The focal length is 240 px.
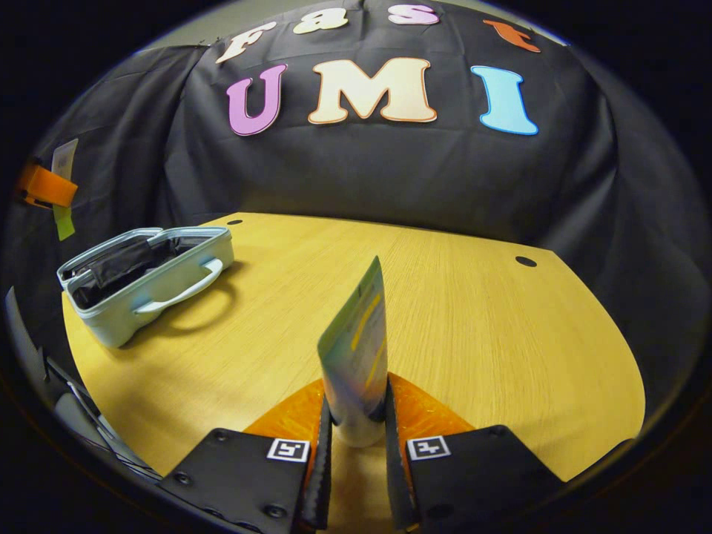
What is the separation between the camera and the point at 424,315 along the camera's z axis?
306 millimetres

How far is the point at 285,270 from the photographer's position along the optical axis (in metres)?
0.42

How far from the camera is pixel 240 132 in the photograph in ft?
2.14

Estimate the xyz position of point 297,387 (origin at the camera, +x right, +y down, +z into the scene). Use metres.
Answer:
(-0.058, 0.131, 0.197)

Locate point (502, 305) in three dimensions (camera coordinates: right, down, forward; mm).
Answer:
(233, 67, 321)

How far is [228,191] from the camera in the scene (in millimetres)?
792

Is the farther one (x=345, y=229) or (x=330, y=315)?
(x=345, y=229)

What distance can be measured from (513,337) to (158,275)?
0.50 metres

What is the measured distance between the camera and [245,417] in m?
0.15

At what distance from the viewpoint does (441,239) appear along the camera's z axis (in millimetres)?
589

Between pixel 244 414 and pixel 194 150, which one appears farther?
pixel 194 150

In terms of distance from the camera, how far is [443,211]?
2.014 feet

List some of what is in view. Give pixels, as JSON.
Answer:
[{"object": "suitcase", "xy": [144, 278]}]

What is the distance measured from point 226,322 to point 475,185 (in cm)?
65.6

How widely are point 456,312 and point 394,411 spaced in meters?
0.25

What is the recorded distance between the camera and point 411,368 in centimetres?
22.2

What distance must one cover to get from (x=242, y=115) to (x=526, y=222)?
1028mm

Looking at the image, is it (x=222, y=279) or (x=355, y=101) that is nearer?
(x=222, y=279)
